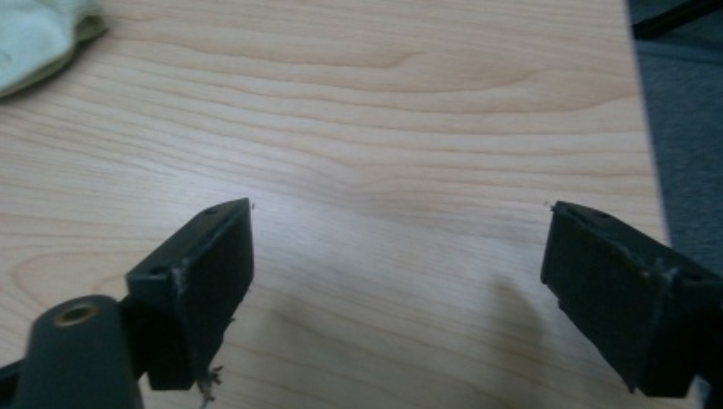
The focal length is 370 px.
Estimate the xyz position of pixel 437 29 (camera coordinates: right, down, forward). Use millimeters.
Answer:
(36, -83, 176)

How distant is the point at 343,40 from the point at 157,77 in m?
0.086

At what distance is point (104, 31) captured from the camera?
183 mm

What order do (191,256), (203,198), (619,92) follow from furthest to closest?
1. (619,92)
2. (203,198)
3. (191,256)

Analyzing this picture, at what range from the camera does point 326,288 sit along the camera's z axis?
0.113 metres

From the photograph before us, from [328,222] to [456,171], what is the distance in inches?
1.96

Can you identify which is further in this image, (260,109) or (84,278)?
(260,109)

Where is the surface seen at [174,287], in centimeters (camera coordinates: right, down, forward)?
(-3.2, 1.4, 6.3)

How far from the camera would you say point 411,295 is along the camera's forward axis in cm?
11.2

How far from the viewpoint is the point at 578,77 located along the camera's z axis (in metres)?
0.157

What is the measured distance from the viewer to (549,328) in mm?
105

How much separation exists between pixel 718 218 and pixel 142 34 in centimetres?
104.6

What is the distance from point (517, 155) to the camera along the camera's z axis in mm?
137

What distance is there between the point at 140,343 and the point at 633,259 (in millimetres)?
90

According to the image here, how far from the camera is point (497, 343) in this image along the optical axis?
0.341 ft

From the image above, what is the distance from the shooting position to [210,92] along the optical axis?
15.8cm

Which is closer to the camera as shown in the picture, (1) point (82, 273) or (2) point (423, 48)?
(1) point (82, 273)

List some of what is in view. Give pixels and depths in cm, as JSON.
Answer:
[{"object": "sock", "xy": [40, 40], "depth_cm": 16.4}]
